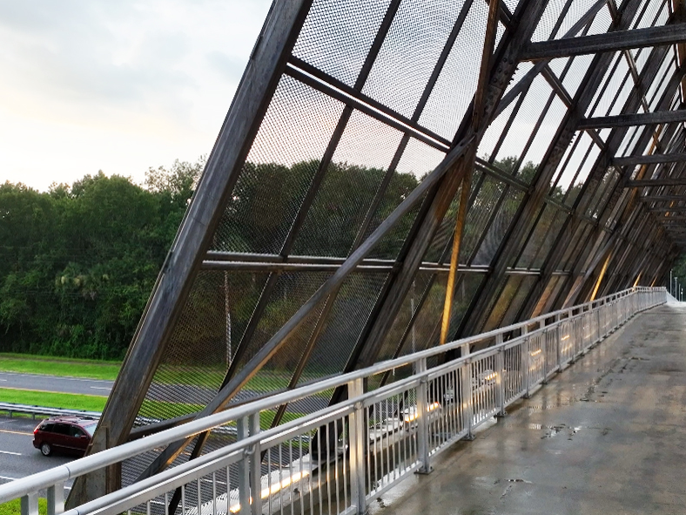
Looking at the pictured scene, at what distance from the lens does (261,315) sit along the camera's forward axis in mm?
7047

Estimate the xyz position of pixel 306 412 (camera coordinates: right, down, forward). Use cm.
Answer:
(-43, 182, 855)

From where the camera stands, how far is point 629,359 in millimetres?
15008

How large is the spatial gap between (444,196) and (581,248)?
40.6ft

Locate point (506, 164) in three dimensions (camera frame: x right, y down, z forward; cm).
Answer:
(251, -144, 1144)

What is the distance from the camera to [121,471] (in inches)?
247

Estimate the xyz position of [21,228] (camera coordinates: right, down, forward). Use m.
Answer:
(-28.37, -2.54, 62.87)

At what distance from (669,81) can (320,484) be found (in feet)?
58.4

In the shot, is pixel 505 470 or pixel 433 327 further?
pixel 433 327

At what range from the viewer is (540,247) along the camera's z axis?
51.9 feet

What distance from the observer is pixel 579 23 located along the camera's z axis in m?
11.6

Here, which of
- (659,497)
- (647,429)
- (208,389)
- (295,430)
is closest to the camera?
(295,430)

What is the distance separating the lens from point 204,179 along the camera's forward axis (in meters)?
5.54

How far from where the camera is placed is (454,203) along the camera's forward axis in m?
10.7

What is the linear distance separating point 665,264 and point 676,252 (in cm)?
247

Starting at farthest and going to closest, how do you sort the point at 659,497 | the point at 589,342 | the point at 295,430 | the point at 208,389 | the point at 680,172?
the point at 680,172 → the point at 589,342 → the point at 208,389 → the point at 659,497 → the point at 295,430

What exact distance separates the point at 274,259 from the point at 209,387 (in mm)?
1355

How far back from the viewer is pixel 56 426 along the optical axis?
23.1 m

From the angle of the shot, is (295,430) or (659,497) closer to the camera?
(295,430)

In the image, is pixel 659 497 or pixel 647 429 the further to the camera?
pixel 647 429

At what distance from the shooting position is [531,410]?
9.18 m

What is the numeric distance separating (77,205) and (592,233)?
49184 millimetres

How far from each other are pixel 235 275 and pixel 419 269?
13.5 feet
